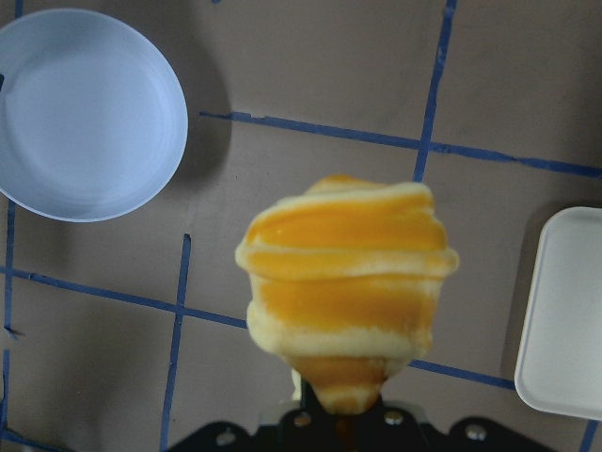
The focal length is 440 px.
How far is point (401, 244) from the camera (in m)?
0.123
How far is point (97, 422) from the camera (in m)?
0.582
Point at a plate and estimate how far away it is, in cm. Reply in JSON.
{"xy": [84, 114], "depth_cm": 51.2}
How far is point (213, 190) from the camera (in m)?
0.505
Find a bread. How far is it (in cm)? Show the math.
Position in the image: (343, 282)
Endpoints: (254, 341), (447, 241)
Size in the image = √((447 − 254)² + (341 − 241)²) = 217 px
Actual size ≈ 6.4 cm
Distance from the camera = focal length × actual size / size in the image = 440 × 6.4 / 217 = 13.0 cm
